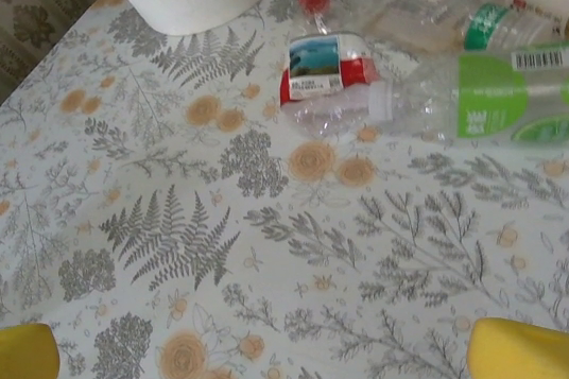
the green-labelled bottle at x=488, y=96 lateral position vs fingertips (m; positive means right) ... 0.155
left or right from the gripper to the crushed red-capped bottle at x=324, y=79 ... right
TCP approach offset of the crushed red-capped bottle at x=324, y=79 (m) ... 0.303
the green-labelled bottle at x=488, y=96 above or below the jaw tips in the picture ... above
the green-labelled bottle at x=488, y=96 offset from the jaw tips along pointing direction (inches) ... 8.0
